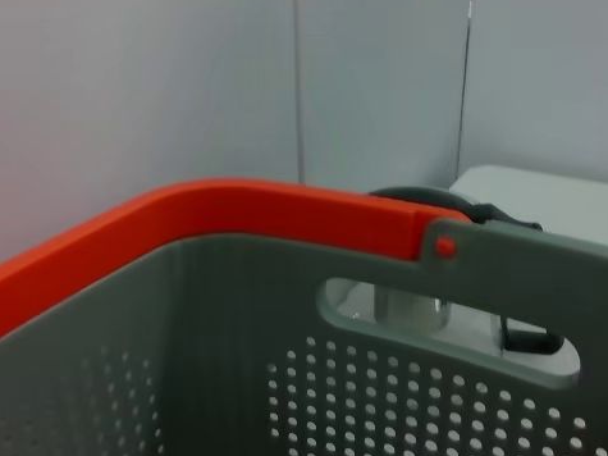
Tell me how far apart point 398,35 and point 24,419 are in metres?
0.453

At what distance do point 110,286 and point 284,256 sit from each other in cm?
7.7

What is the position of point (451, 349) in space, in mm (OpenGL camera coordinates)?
(64, -53, -338)

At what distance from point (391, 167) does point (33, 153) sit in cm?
41.1

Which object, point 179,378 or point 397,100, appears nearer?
point 179,378

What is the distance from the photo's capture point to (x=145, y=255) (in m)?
0.338

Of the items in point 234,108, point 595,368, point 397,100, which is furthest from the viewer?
point 397,100

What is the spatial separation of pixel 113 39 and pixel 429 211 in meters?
0.155

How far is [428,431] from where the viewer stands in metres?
0.355

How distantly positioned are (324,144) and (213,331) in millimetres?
215

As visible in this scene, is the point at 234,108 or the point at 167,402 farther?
the point at 234,108

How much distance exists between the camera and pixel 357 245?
33.4cm

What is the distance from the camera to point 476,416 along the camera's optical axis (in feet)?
1.109

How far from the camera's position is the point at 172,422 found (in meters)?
0.380

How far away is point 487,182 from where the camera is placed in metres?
0.804

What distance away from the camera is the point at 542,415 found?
12.62 inches

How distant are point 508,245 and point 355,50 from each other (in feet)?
1.000

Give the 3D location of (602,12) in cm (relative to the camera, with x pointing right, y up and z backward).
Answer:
(28.8, 20.9, -76.6)

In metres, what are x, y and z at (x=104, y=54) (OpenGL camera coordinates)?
(-0.086, 0.075, -0.338)

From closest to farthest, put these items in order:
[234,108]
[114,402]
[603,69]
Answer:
[114,402]
[234,108]
[603,69]

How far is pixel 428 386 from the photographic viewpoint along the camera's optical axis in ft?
1.136

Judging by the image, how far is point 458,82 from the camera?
827mm

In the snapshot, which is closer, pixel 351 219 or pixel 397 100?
pixel 351 219
